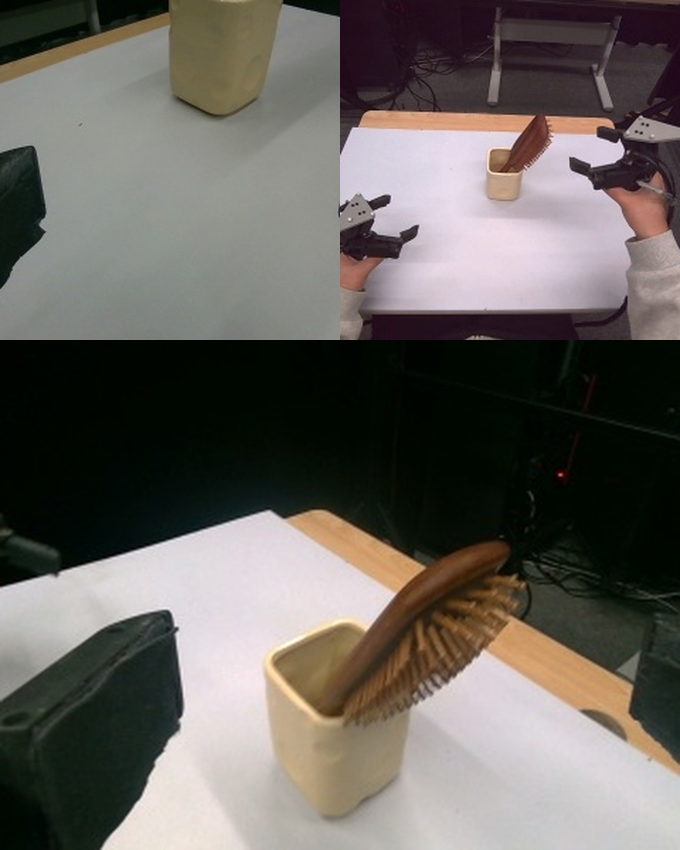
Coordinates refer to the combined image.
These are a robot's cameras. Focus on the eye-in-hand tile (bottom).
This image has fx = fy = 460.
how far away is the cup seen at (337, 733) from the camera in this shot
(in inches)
10.6
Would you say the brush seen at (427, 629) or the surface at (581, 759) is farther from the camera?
surface at (581, 759)
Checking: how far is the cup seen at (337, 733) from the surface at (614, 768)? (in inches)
9.8
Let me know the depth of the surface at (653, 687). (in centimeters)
7.9
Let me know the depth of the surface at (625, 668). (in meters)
1.328
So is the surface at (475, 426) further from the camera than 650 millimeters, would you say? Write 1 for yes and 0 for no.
1
